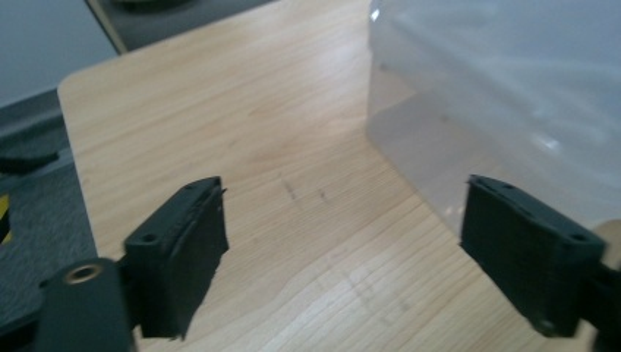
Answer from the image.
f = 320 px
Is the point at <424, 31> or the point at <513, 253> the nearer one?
It looks like the point at <513, 253> is nearer.
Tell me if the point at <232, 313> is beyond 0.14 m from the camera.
yes
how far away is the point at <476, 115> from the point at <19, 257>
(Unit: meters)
They're about 1.180 m apart.
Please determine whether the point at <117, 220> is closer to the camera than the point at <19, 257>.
yes
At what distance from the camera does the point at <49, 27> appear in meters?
1.044 m or so.
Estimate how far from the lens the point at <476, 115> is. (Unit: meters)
It's 0.164 m away.
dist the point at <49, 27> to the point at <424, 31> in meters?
I get 1.337 m.
